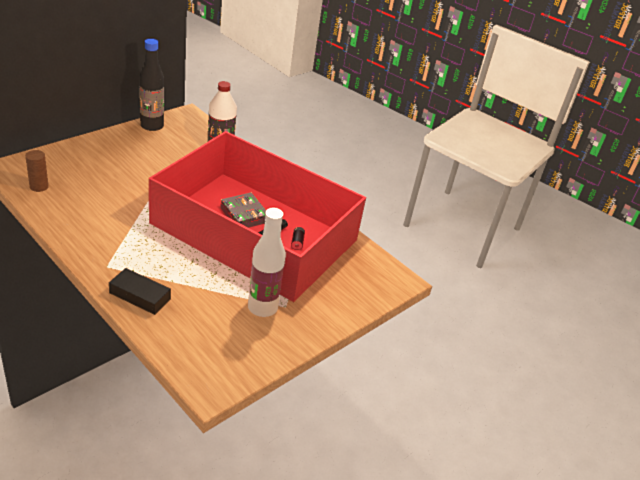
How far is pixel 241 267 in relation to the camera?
1.486m

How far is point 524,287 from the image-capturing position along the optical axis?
3.067 m

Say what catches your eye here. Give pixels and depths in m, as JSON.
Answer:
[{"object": "cylinder", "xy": [37, 170], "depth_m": 1.577}, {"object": "box", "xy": [140, 291], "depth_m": 1.375}]

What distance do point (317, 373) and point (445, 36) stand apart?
2012 millimetres

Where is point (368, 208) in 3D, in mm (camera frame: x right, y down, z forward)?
(224, -145, 3351)

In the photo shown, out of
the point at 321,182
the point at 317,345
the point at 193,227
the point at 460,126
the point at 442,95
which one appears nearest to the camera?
the point at 317,345

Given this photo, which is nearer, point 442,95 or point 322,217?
point 322,217

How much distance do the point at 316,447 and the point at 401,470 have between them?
27.7 cm

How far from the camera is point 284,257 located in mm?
1341

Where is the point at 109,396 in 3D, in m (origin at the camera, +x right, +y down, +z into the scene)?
(-0.682, 0.507, 2.352)

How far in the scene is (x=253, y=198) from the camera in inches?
65.08

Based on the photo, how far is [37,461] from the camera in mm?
2140

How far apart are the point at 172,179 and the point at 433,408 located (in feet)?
4.474

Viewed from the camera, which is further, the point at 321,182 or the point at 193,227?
the point at 321,182

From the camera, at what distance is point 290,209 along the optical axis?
1684 mm

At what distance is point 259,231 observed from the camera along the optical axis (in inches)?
63.24

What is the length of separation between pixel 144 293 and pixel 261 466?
1.055 m

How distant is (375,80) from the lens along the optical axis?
4.101 metres
